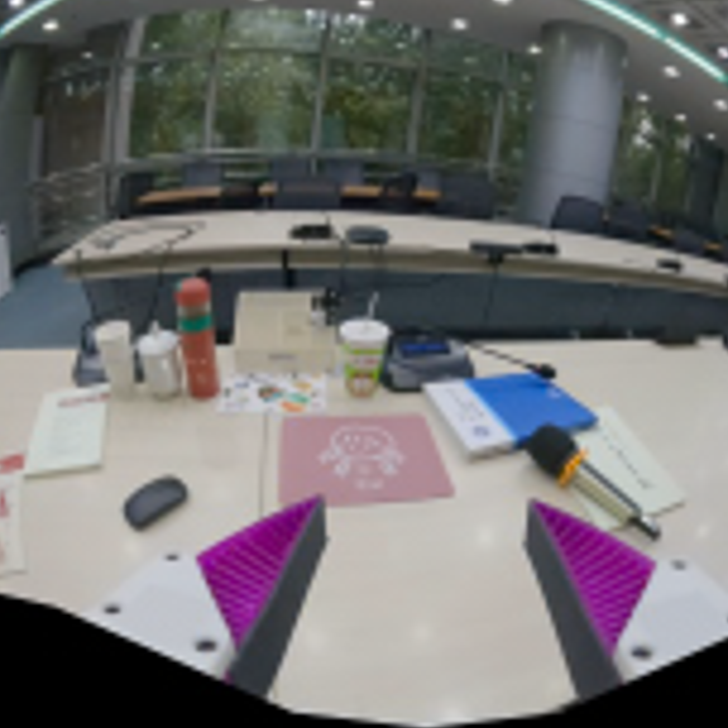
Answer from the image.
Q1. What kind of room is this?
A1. It looks like a large meeting room with long tables and big windows.

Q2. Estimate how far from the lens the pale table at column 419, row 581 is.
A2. Estimated at 465 millimetres.

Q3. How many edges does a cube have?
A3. Twelve

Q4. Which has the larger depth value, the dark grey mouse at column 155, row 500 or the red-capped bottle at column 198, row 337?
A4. Probably the red-capped bottle.

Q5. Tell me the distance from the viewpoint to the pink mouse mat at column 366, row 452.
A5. 674 millimetres.

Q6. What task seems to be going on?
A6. Perhaps picking up or tidying desk items with a gripper

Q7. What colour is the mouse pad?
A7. The mouse pad is a dusty pink with a white design.

